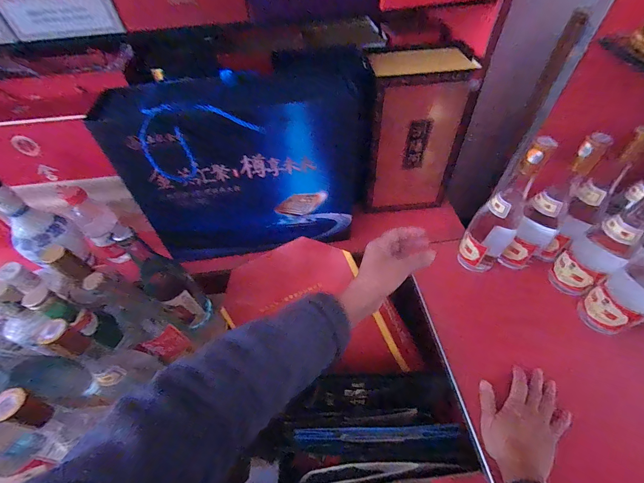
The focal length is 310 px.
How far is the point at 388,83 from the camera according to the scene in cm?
50.1

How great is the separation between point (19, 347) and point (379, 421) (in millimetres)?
588

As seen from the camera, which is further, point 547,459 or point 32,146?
point 32,146

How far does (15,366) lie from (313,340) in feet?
1.331

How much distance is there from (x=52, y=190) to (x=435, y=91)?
2.328 feet

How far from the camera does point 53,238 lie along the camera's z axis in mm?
560

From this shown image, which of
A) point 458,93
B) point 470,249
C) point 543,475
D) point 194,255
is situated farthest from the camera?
point 194,255

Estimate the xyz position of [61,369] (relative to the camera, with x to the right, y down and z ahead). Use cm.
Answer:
(-37.0, 18.1, 43.8)

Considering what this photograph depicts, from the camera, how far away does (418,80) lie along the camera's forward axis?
50.1 centimetres

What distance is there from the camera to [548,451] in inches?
16.07

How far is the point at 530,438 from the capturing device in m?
0.414

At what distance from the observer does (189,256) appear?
65.1 centimetres

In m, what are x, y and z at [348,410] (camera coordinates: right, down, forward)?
(0.050, 0.317, 0.577)

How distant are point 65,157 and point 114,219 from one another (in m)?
0.138

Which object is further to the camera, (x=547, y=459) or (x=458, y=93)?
(x=458, y=93)

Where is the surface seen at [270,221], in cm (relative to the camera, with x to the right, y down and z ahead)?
(-9.8, -3.9, 59.1)

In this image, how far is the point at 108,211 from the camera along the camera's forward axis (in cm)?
60.4

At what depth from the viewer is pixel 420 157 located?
61.3 centimetres

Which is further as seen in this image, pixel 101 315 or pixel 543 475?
pixel 101 315

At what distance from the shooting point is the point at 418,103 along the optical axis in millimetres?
530

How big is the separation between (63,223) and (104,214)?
65mm

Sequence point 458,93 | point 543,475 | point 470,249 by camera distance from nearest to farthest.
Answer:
point 543,475, point 458,93, point 470,249

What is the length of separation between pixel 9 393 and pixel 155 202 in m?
0.325
